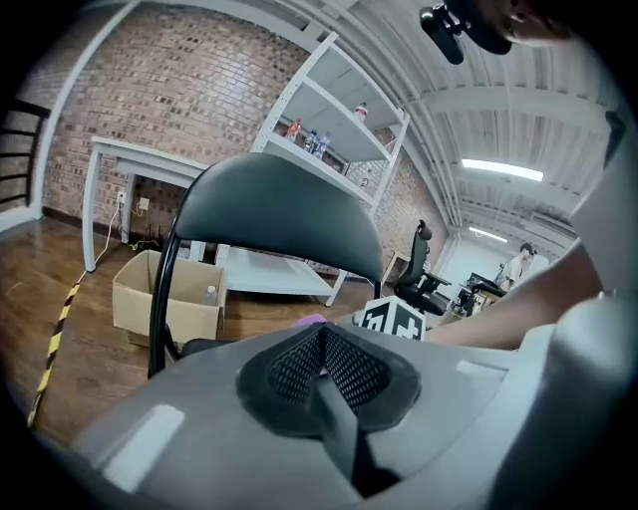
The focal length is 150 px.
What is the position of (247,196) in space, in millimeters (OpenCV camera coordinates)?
(-111, -84, 211)

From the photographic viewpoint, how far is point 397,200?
7.610ft

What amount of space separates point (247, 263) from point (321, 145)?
3.243ft

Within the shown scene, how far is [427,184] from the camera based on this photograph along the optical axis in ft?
8.804

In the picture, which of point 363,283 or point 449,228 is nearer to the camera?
point 363,283

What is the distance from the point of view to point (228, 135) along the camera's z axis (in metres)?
0.934

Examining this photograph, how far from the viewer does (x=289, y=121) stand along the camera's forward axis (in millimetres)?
1065

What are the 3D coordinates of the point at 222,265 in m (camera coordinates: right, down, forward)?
(-0.519, 0.074, 0.721)

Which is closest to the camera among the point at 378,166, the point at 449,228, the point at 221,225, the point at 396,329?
the point at 396,329

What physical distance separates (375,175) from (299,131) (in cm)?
118.4

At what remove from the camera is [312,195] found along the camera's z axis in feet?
0.925

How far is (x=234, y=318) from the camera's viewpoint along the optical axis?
77.8 centimetres

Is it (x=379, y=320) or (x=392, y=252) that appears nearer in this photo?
(x=379, y=320)

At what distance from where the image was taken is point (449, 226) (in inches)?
171.60

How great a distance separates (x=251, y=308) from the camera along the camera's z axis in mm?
929

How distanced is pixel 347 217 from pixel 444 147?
11.039 feet

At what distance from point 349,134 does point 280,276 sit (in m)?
1.226

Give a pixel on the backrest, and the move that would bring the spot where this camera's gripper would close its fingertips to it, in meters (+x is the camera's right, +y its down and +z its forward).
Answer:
[278,214], offset (-0.077, -0.115, 0.131)
